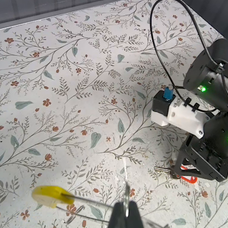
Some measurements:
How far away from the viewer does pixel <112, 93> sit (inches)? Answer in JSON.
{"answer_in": 18.5}
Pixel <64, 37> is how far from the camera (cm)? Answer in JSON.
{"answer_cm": 53.2}
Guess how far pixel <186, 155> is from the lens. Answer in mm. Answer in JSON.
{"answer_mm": 324}
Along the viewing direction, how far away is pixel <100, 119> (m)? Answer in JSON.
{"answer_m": 0.432}
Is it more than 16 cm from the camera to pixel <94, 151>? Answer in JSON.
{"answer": true}
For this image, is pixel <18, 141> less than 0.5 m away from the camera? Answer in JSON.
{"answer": true}
